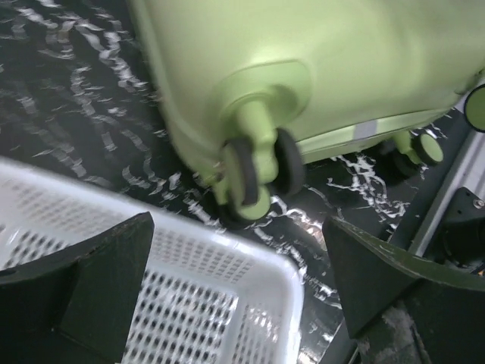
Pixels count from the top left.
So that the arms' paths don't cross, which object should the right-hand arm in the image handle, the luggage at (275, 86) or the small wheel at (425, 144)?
the small wheel

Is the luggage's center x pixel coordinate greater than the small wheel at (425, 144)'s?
no

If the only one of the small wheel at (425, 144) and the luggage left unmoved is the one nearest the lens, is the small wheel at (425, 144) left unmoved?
no

